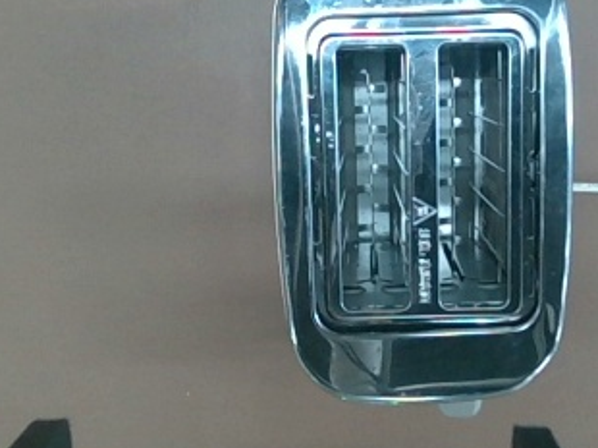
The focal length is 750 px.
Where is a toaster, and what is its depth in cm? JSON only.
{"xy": [421, 188], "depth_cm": 38.9}
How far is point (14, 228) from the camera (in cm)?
57.9
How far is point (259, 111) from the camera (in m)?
0.566
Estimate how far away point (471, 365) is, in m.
0.399
